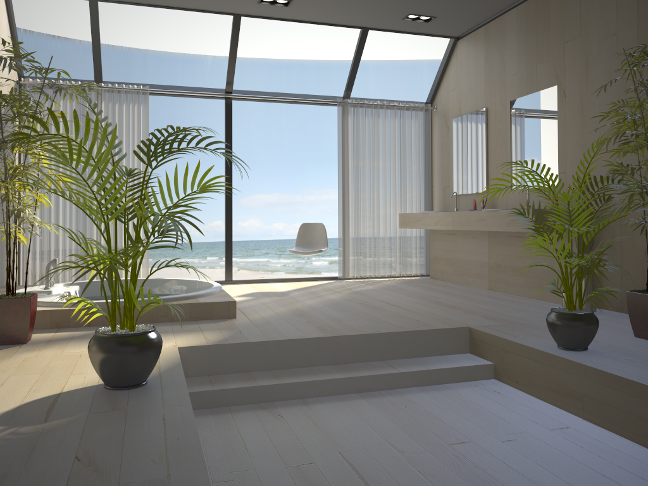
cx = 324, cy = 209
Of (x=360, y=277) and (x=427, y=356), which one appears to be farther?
(x=360, y=277)

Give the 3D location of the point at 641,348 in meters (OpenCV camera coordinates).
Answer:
(1.70, 0.75, 3.00)

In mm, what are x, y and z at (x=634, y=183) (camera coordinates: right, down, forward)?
(1816, -150, 3278)

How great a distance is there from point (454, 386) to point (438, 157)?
396 centimetres

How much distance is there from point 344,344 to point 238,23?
12.0ft

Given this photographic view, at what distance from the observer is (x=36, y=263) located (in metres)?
5.47

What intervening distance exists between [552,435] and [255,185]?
1447 centimetres

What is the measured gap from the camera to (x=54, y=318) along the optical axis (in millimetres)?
3638

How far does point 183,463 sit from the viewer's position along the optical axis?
1.60m

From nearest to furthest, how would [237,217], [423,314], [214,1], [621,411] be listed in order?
[621,411]
[423,314]
[214,1]
[237,217]

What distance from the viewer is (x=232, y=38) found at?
5.75 metres

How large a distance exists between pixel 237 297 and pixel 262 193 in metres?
11.6

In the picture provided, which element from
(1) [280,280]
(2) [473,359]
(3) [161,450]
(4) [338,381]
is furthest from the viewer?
(1) [280,280]

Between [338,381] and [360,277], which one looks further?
[360,277]

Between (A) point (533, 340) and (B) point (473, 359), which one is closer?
(A) point (533, 340)

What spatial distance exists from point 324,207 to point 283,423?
14.2 meters

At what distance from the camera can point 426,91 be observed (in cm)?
1684

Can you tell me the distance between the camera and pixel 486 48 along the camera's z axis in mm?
5805

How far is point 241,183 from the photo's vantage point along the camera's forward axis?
16461 mm

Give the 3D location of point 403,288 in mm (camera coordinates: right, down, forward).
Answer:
(804, 804, 5668)

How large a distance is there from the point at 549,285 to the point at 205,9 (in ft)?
13.5

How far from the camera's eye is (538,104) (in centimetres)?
504

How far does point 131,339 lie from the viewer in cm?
228
